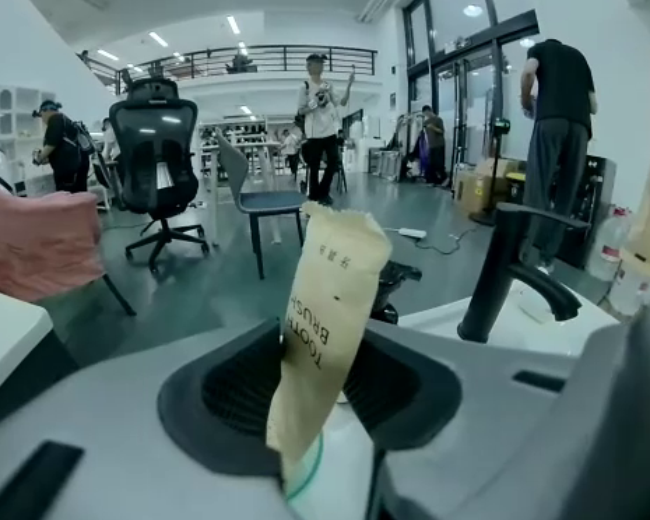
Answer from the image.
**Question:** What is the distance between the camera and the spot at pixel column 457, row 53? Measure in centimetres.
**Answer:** 224.1

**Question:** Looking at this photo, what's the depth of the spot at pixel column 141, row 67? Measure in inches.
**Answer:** 117.1

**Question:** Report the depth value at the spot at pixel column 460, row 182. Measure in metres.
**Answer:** 2.472

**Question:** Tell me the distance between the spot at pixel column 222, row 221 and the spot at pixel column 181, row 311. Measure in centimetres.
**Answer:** 127.6

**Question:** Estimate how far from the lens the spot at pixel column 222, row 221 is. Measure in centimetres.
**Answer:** 193.7

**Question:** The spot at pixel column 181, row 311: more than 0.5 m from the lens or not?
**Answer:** yes

